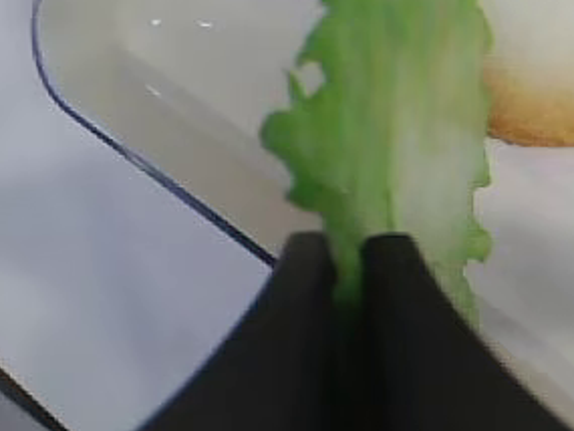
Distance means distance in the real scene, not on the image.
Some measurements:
**Next, the distance between the spot at pixel (21, 240) and the spot at pixel (99, 7).**
About 8.4cm.

**What is the direct line distance between the spot at pixel (224, 107) and the spot at pixel (272, 238)?**
Straight line: 4.3cm.

**Would the spot at pixel (224, 107) be more than 20cm from the camera in this shot? Yes or no?**
yes

**What's the range from the camera to the spot at pixel (278, 329)?**
Depth: 9.5cm.

**whats closer to the camera the spot at pixel (307, 305) or the spot at pixel (21, 240)**
The spot at pixel (307, 305) is nearer.

**If I'm looking through this camera, how far away is the spot at pixel (272, 238)?**
The depth is 27.1cm.

**How much distance lies between the spot at pixel (278, 329) and the spot at pixel (307, 305), point to point?**
About 0.6cm, straight-line.

